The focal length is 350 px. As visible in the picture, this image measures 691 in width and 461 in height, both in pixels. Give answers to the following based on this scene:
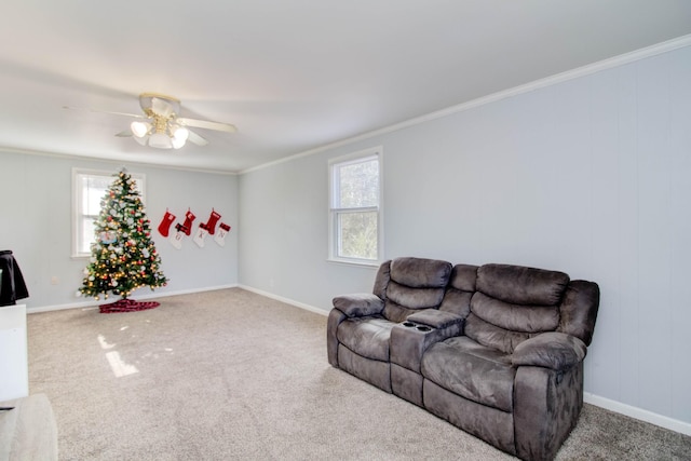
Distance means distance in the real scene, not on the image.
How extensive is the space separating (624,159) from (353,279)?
309 centimetres

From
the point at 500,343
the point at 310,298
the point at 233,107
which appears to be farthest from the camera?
the point at 310,298

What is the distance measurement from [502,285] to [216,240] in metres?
5.85

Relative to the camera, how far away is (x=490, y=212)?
3211mm

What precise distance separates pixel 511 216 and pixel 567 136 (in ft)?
2.47

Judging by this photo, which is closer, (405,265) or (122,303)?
(405,265)

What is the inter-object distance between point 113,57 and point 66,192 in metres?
4.34

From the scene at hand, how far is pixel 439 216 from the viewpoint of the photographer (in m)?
3.62

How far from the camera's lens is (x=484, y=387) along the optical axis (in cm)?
209

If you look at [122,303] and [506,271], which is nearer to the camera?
[506,271]

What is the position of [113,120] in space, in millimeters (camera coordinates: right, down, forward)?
(-2473, -1176, 3736)

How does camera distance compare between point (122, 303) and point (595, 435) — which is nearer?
point (595, 435)

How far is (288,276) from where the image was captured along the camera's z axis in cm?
590

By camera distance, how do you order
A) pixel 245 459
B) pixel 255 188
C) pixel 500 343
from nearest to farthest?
pixel 245 459 → pixel 500 343 → pixel 255 188

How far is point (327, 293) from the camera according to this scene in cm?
509

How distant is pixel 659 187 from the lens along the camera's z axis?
233 cm

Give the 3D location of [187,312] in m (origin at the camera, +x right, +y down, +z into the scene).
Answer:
(-2.40, 1.24, 5.30)

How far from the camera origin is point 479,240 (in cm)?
329

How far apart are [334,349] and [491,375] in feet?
4.97

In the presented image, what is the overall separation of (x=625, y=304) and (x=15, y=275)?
6249 mm

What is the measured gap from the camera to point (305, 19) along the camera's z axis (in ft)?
6.53

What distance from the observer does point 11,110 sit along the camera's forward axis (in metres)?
3.44

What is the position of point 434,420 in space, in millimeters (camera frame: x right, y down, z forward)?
(604, 1289, 2373)
